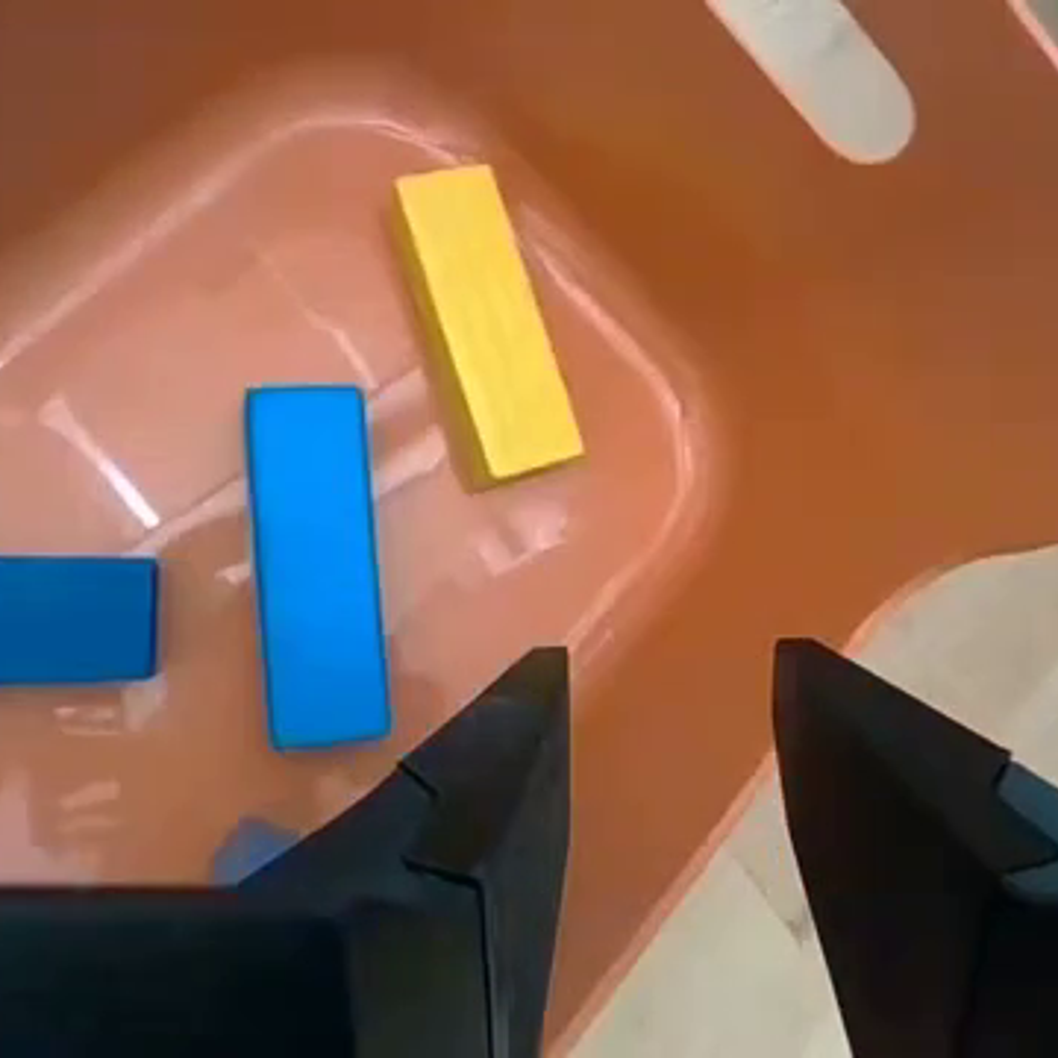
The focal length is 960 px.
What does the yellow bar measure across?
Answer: Approx. 1.1 in
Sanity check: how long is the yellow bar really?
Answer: Approx. 2.9 in
